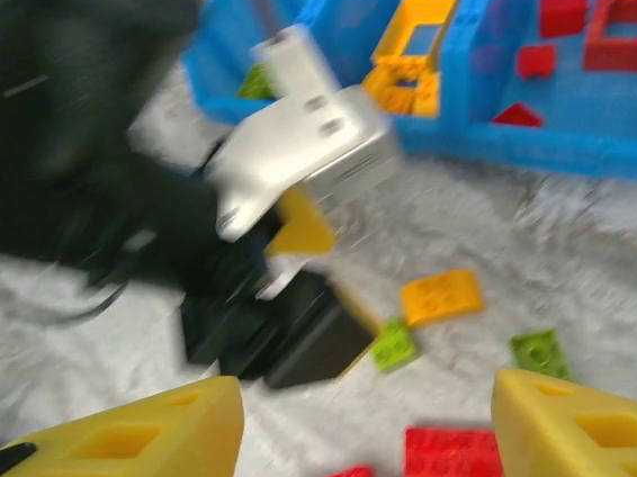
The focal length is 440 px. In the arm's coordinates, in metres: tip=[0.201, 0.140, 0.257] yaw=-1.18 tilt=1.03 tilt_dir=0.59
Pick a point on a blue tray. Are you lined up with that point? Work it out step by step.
Blue tray: pixel (611, 122)
Where the gripper would land, going straight down: (479, 458)
Error right in the image ≈ 0.149 m
Error up in the image ≈ 0.248 m
Image right, in the arm's axes = (cos(yaw), sin(yaw)) = (cos(-1.18), sin(-1.18)) = (0.381, -0.925)
Image up, in the arm's axes = (-sin(yaw), cos(yaw)) = (0.925, 0.381)
Move = error right × image right + error up × image up = 0.149 × (0.381, -0.925) + 0.248 × (0.925, 0.381) = (0.286, -0.043) m
Goal = tip + move = (0.201, 0.140) + (0.286, -0.043) = (0.487, 0.097) m
Distance to move = √(0.286² + (-0.043)²) = 0.289 m
Lined up (within 0.02 m)? 0.289 ≥ 0.02, so no
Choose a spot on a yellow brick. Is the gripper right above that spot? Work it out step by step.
Yellow brick: pixel (443, 296)
Where the gripper would land, going straight down: (479, 458)
Error right in the image ≈ -0.010 m
Error up in the image ≈ 0.110 m
Image right, in the arm's axes = (cos(yaw), sin(yaw)) = (cos(-1.18), sin(-1.18)) = (0.381, -0.925)
Image up, in the arm's axes = (-sin(yaw), cos(yaw)) = (0.925, 0.381)
Move = error right × image right + error up × image up = -0.010 × (0.381, -0.925) + 0.110 × (0.925, 0.381) = (0.098, 0.051) m
Goal = tip + move = (0.201, 0.140) + (0.098, 0.051) = (0.299, 0.191) m
Distance to move = √(0.098² + 0.051²) = 0.110 m
Lined up (within 0.02 m)? 0.110 ≥ 0.02, so no
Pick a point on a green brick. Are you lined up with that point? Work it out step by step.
Green brick: pixel (394, 349)
Where the gripper would land, going straight down: (479, 458)
Error right in the image ≈ -0.050 m
Error up in the image ≈ 0.075 m
Image right, in the arm's axes = (cos(yaw), sin(yaw)) = (cos(-1.18), sin(-1.18)) = (0.381, -0.925)
Image up, in the arm's axes = (-sin(yaw), cos(yaw)) = (0.925, 0.381)
Move = error right × image right + error up × image up = -0.050 × (0.381, -0.925) + 0.075 × (0.925, 0.381) = (0.050, 0.075) m
Goal = tip + move = (0.201, 0.140) + (0.050, 0.075) = (0.251, 0.215) m
Distance to move = √(0.050² + 0.075²) = 0.090 m
Lined up (within 0.02 m)? 0.090 ≥ 0.02, so no
